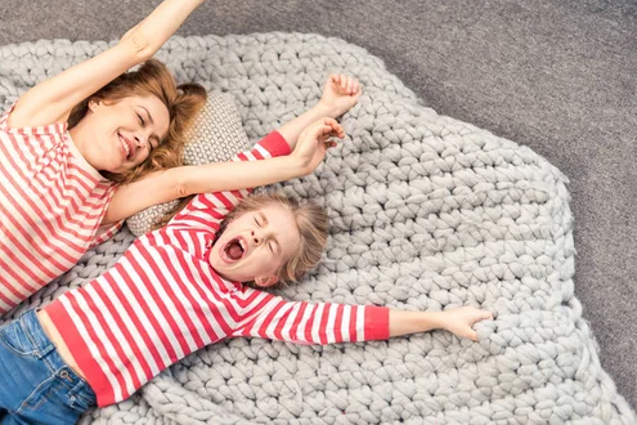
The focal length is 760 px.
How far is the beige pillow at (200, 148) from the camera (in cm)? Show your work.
Edges: (230, 94), (138, 237)
True span ≈ 32.0 cm
Span in the image = √((230 − 138)² + (237 − 94)²) = 170 px
Distance = focal length × true span ÷ span in the image = 760 × 32.0 ÷ 170 = 143.1 cm
